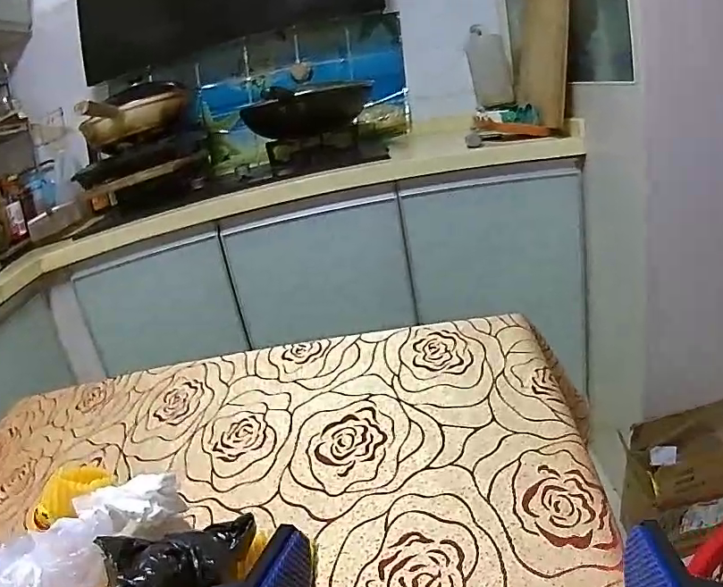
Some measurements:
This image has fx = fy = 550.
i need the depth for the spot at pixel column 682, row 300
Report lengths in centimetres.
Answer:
The depth is 87.0cm.
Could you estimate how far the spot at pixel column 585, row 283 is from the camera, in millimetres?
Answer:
Estimated at 1142mm.
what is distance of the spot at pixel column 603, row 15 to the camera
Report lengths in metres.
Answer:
That's 0.847m.
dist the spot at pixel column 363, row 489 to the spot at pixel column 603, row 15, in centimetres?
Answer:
Estimated: 92.0cm.
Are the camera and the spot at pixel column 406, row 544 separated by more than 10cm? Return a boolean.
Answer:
true
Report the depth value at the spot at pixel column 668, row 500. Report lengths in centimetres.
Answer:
Somewhere near 83.9cm.
